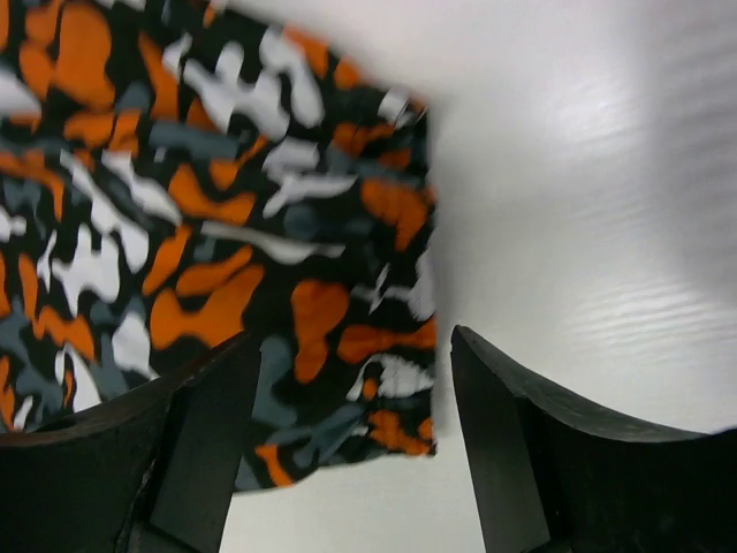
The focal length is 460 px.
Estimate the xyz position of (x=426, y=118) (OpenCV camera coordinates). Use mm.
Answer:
(24, -70, 198)

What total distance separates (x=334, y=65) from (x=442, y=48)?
0.048 metres

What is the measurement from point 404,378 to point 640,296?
11.0cm

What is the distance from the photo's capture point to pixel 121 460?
68mm

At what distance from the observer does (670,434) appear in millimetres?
64

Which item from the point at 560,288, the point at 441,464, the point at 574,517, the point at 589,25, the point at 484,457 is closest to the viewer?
the point at 574,517

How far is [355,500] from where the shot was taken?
27.3cm

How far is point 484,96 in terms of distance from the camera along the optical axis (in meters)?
0.194

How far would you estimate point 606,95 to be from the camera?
0.181m

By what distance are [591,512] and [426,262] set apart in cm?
14.4

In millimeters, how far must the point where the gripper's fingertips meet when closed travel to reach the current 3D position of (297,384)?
58

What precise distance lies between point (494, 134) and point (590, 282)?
7.8cm

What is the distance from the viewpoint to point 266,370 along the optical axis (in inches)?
7.42

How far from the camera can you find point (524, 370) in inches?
4.13

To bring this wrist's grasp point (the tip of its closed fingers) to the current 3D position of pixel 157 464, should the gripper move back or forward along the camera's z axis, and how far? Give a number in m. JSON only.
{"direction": "back", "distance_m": 0.070}

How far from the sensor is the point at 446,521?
0.259m

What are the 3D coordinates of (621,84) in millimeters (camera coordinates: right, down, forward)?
(99, -77, 178)

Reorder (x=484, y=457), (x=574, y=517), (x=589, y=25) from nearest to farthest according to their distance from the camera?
(x=574, y=517), (x=484, y=457), (x=589, y=25)

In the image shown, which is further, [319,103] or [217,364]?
[319,103]

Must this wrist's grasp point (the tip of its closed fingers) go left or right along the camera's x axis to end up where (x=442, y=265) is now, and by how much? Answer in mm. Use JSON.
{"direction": "right", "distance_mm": 40}

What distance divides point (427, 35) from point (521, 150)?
0.208ft

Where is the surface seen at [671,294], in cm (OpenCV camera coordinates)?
(12.9, 0.6, 19.4)

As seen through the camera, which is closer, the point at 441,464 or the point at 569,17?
the point at 569,17

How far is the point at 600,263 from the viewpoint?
199mm

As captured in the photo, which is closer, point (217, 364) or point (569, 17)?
point (217, 364)

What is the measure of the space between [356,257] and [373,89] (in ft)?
0.244

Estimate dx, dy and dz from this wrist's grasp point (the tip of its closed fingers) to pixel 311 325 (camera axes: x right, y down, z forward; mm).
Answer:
(-20, 0, 41)
